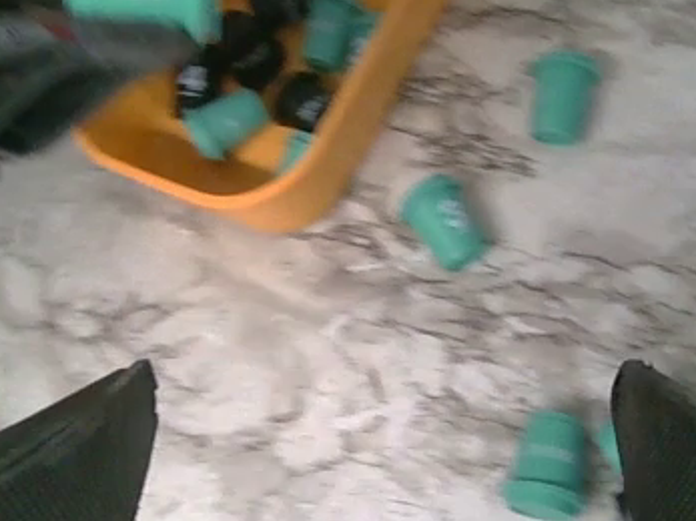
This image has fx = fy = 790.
Estimate the camera's range to pixel 398,247. 42.6 cm or so.
Estimate how far from the lens pixel 39,115 is. Its depth is about 26.8 cm.
What's the depth to pixel 684,267? Depth: 37.3 cm.
Please tell me the depth of pixel 115,463 as seen from the camera. It's 12.9 cm away.
I'd like to know the distance between pixel 530,459 and pixel 562,75. They're about 19.6 cm apart.
How far back from the lens is pixel 9,511? That's 9.5 cm.
How far off is pixel 530,459 from whoever took this picture? I'd say 33.3 cm.
